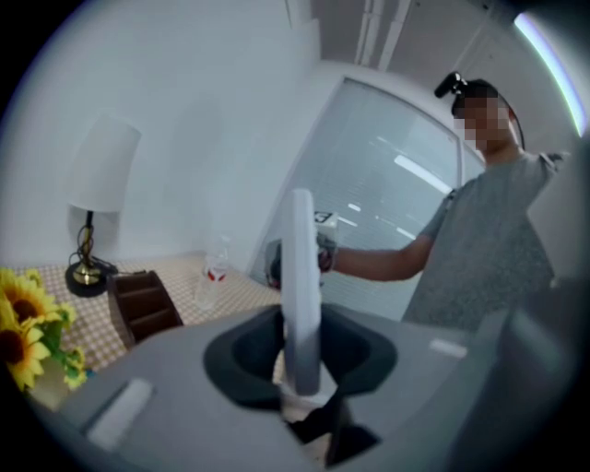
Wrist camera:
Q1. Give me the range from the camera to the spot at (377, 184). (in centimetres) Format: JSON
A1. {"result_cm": 67.2}

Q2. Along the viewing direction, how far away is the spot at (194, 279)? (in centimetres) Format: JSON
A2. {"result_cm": 44.7}

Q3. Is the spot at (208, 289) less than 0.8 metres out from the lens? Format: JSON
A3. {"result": true}

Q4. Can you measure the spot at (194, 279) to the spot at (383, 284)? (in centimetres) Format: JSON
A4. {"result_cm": 87.6}

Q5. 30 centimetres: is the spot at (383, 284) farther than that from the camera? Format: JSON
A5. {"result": true}

